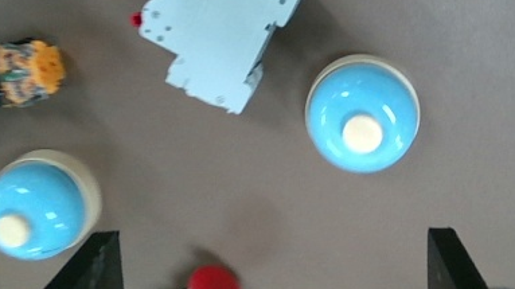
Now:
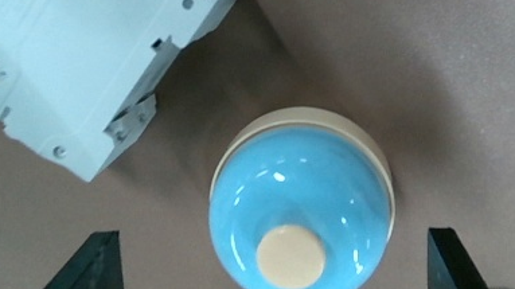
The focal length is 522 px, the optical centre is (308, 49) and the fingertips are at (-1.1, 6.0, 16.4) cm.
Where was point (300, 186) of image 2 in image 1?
[360, 96]
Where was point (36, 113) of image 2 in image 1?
[205, 79]
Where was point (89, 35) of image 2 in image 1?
[229, 29]
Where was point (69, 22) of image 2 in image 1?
[216, 23]
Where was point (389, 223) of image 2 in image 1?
[417, 116]
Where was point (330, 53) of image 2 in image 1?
[364, 18]
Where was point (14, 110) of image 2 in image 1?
[191, 79]
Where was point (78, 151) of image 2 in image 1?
[231, 96]
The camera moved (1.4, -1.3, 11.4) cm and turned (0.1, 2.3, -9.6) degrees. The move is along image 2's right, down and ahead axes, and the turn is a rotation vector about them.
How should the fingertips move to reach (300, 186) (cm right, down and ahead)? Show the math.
Match in image 1: (360, 96)
Lens distortion: small
Corrected for the turn = (360, 96) rotated by (-0.1, -2.3, 9.6) degrees = (330, 103)
Shift in y = 103 - 186 = -83 px
Pixels from centre = 103 - 49 = 54 px
Depth = (focal length * move down - pixels from centre * move ahead) / shift = (522 * (-1.3) - 54 * 11.4) / (-83) = (-678.6 - 615.6) / (-83) = -1294.2 / (-83) = 15.6 cm
Right of the camera = (x - centre x) * depth / focal length = (300 - 308) * 15.6 / 522 = -0.2 cm
Down from the camera = (y - centre y) * depth / focal length = (186 - 49) * 15.6 / 522 = 4.1 cm
From the fingertips = (right, down, depth) - fingertips = (-0.2, 4.1, 15.6) - (-1.1, 6.0, 16.4) = (0.9, -1.9, -0.8) cm
Between the fingers? no
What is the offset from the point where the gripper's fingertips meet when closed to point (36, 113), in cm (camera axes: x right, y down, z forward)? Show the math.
Match in image 1: (205, 79)
Lens distortion: small
Corrected for the turn = (205, 79) rotated by (-0.1, -2.3, 9.6) degrees = (179, 61)
Shift in x = 179 - 36 = 143 px
Pixels from centre = 179 - 308 = -129 px
Depth = (focal length * move right - pixels from centre * move ahead) / shift = (522 * 1.4 - (-129) * 11.4) / 143 = (730.8 - (-1470.6)) / 143 = 2201.4 / 143 = 15.4 cm
Right of the camera = (x - centre x) * depth / focal length = (36 - 308) * 15.4 / 522 = -8.0 cm
Down from the camera = (y - centre y) * depth / focal length = (113 - 49) * 15.4 / 522 = 1.9 cm
From the fingertips = (right, down, depth) - fingertips = (-8.0, 1.9, 15.4) - (-1.1, 6.0, 16.4) = (-6.9, -4.1, -1.0) cm
Between the fingers? no
